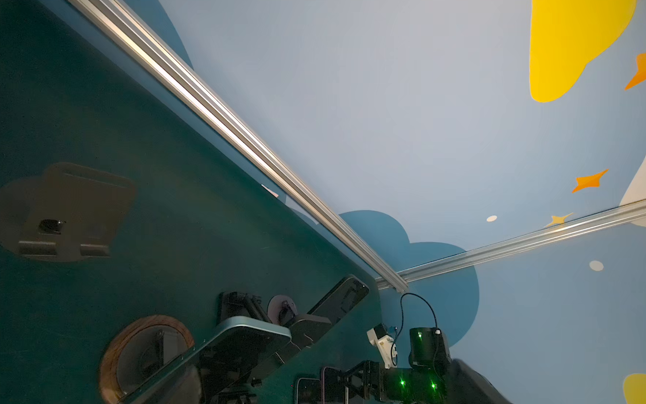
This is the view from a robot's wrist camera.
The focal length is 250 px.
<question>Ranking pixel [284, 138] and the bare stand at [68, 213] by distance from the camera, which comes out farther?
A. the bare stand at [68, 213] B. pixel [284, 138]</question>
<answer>B. pixel [284, 138]</answer>
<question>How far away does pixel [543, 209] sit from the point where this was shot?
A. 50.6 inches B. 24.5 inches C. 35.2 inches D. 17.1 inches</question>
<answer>B. 24.5 inches</answer>
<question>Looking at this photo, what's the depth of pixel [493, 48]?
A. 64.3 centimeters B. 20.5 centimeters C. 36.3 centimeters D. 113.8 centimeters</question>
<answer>C. 36.3 centimeters</answer>
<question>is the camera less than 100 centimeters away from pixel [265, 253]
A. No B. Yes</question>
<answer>B. Yes</answer>
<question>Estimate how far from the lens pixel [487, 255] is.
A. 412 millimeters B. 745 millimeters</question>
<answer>B. 745 millimeters</answer>
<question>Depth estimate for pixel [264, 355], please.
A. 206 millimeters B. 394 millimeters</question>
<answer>A. 206 millimeters</answer>
